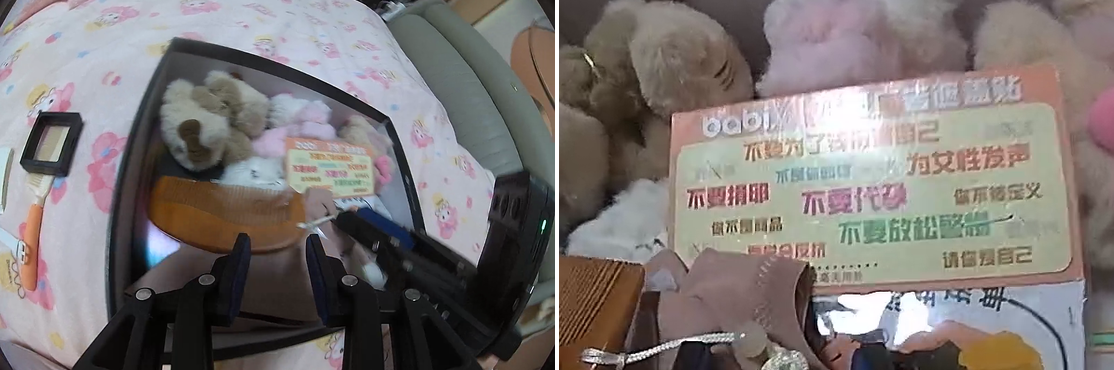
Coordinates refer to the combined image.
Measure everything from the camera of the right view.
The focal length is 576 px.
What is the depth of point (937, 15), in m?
0.176
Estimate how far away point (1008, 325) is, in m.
0.121
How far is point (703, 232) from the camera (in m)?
0.153
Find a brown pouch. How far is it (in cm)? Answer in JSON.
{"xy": [735, 308], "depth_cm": 13.3}
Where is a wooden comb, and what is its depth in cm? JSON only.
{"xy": [563, 318], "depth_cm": 15.1}
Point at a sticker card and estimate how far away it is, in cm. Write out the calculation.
Position in the image: (870, 178)
Edges: (863, 86), (879, 288)
Size in pixels = sqrt((879 - 863)^2 + (288 - 86)^2) = 203 px
Real size ≈ 5.2 cm
Depth = focal length * real size / size in pixels = 576 * 5.2 / 203 = 14.8 cm
